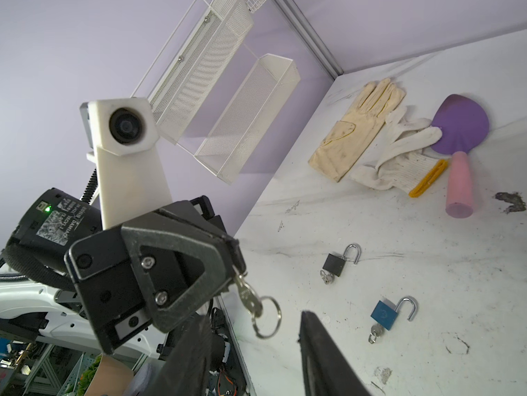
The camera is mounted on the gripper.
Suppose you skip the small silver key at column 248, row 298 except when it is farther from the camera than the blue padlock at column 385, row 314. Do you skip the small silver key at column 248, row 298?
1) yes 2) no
1)
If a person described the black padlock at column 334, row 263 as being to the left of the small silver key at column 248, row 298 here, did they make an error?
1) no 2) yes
2)
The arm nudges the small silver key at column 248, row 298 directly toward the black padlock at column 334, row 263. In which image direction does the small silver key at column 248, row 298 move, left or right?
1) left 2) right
2)
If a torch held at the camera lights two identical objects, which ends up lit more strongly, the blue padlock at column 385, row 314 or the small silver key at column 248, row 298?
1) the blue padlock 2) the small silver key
2)
